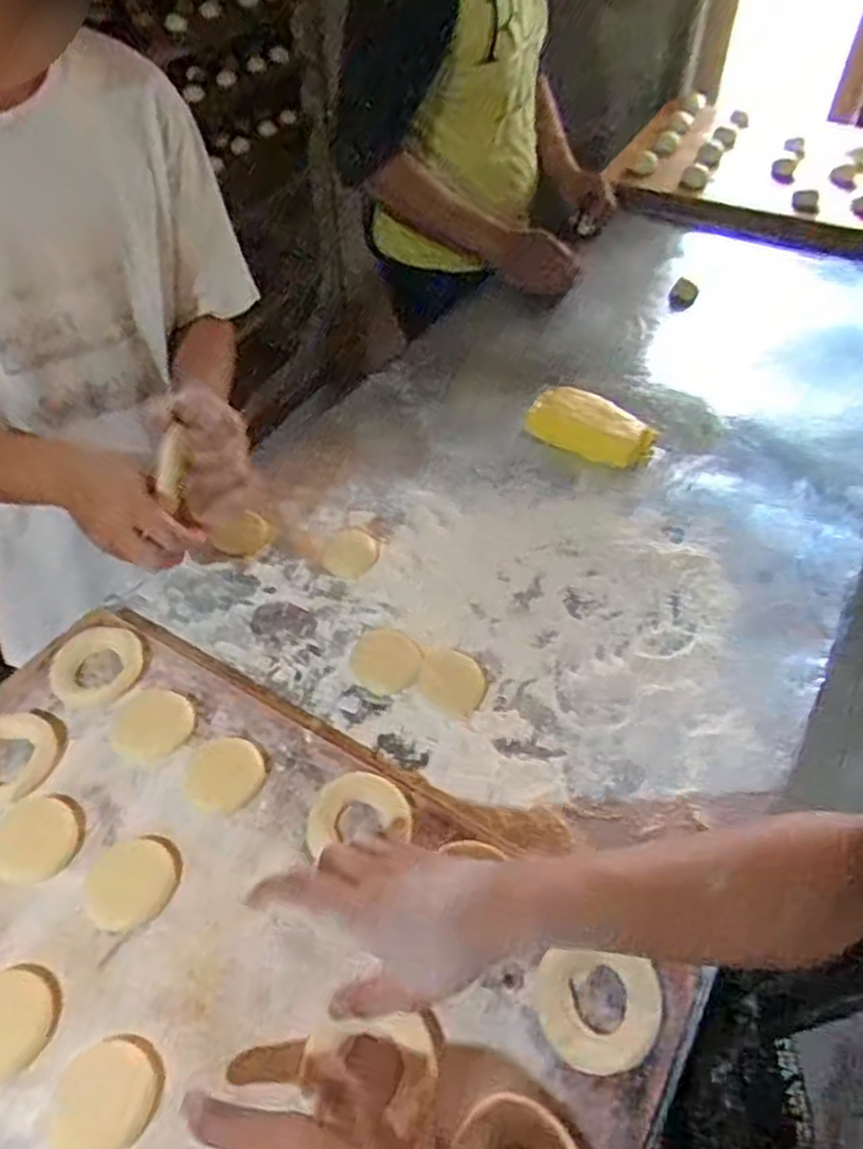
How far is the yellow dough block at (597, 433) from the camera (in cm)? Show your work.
Opposite edges: (533, 402), (652, 452)
Physical size ≈ 15.4 cm
Size in the image = √((652 - 533)² + (452 - 402)²) = 129 px
Focal length ≈ 740 px
Distance from the camera = focal length · physical size / size in the image = 740 · 15.4 / 129 = 88.3 cm
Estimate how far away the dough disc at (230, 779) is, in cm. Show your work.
Opposite edges: (185, 775), (267, 775)
Physical size ≈ 6.5 cm
Size in the image = 267 - 185 = 82 px
Distance from the camera = focal length · physical size / size in the image = 740 · 6.5 / 82 = 58.7 cm
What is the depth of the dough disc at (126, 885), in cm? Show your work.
Opposite edges: (84, 885), (178, 885)
Physical size ≈ 6.8 cm
Size in the image = 178 - 84 = 94 px
Distance from the camera = focal length · physical size / size in the image = 740 · 6.8 / 94 = 53.5 cm
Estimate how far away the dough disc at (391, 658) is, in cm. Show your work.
Opposite edges: (349, 661), (423, 661)
Physical size ≈ 6.9 cm
Size in the image = 423 - 349 = 74 px
Distance from the camera = focal length · physical size / size in the image = 740 · 6.9 / 74 = 69.0 cm
